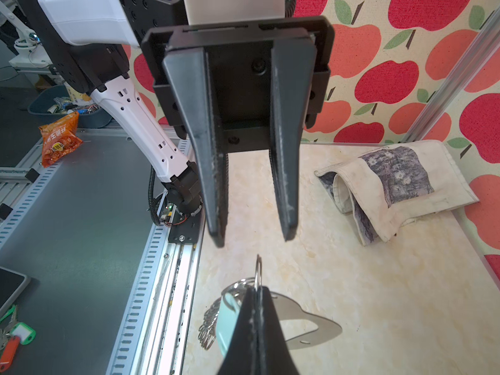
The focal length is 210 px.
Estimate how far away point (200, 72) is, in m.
0.083
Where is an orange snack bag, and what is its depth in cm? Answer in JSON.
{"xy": [60, 139], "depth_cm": 63.2}
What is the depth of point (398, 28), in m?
0.535
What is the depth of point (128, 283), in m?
0.466
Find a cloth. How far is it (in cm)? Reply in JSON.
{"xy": [404, 181], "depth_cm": 57.4}
